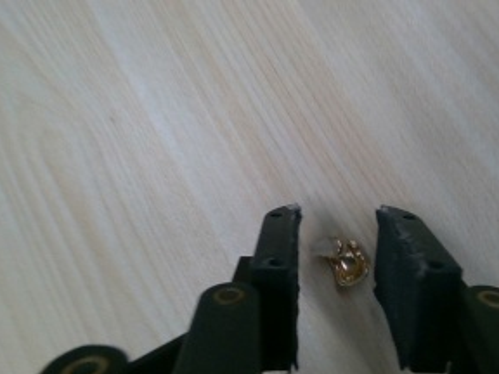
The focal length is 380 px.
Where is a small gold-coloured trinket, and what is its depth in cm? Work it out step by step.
Location: (347, 262)
Edges: (329, 239), (360, 279)
Size in the image = sqrt((360 - 329)^2 + (279 - 239)^2) = 51 px
Actual size ≈ 1.5 cm
Depth = focal length * actual size / size in the image = 380 * 1.5 / 51 = 11.2 cm
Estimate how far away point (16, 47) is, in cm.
13.3
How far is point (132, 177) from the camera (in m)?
0.126
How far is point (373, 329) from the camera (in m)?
0.115
